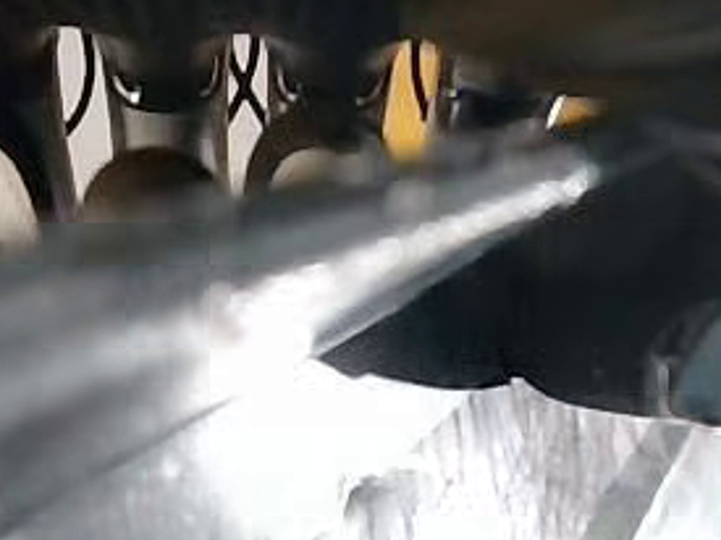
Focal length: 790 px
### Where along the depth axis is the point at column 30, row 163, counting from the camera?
3.2 inches

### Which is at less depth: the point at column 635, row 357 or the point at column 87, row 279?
The point at column 87, row 279

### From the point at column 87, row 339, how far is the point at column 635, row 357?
2.0 inches

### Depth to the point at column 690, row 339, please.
3.0 inches

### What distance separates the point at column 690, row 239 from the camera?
2.8 inches

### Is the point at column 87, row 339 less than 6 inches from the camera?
Yes

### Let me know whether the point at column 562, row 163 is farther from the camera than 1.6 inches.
Yes

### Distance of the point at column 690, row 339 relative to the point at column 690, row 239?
0.4 inches

